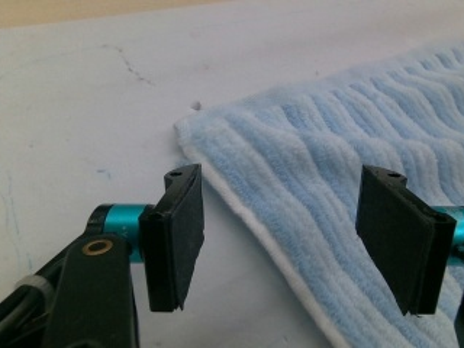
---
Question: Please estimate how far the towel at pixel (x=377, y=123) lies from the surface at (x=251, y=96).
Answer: 7.5 cm

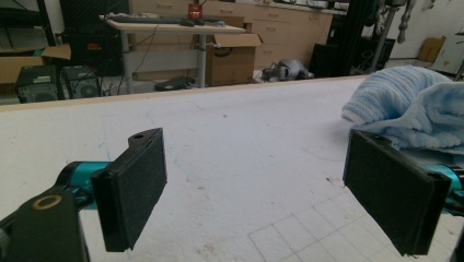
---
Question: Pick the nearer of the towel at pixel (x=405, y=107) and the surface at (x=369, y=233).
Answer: the surface at (x=369, y=233)

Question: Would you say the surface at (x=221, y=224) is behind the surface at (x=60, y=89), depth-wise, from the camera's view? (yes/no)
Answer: no

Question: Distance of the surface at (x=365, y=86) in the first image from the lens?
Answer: 19.5 cm

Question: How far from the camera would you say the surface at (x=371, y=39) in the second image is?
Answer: 316.1 cm

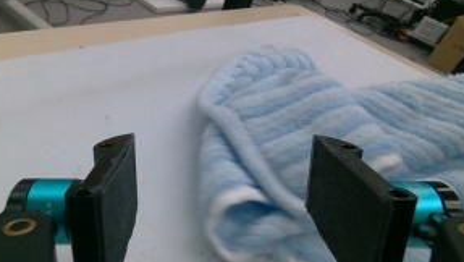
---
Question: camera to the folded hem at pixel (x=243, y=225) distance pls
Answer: 17.0 cm

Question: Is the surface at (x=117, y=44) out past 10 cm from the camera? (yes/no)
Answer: yes

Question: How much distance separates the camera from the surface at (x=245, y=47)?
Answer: 39.0 cm

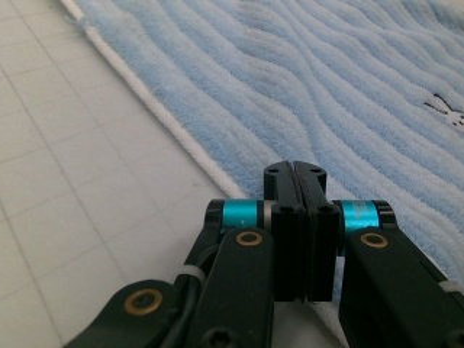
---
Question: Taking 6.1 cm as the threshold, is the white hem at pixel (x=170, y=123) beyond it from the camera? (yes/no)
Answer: yes

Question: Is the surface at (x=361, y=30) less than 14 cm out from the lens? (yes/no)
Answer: no

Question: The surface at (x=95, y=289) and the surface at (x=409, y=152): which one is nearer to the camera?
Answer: the surface at (x=95, y=289)

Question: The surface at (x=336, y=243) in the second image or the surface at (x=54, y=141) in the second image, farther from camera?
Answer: the surface at (x=54, y=141) in the second image

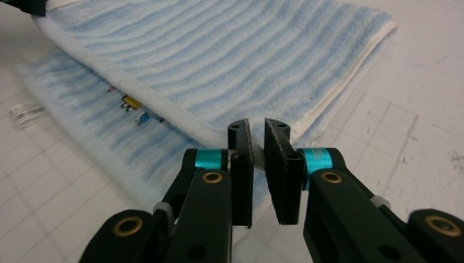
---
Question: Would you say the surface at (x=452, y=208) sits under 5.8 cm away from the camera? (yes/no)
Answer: no

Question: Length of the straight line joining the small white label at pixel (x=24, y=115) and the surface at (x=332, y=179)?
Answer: 22.7 cm

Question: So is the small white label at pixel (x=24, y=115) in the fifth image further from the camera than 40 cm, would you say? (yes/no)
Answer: no

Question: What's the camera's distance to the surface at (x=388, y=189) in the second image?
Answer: 7.5 cm

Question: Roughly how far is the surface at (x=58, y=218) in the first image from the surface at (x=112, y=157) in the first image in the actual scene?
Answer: 3.4 cm

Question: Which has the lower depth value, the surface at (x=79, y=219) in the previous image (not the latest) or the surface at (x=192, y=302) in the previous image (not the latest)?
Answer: the surface at (x=192, y=302) in the previous image (not the latest)

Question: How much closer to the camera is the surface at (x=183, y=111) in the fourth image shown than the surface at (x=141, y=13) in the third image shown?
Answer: 191.8 cm

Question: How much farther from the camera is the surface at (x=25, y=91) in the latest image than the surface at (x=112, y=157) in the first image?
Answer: 5.8 cm

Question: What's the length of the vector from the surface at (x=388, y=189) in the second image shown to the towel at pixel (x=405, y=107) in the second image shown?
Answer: 23.9 cm

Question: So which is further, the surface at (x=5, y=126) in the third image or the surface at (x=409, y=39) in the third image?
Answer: the surface at (x=409, y=39) in the third image

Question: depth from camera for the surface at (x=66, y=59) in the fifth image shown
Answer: 22.8 cm

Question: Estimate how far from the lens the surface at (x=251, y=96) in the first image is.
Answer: 17.9 cm

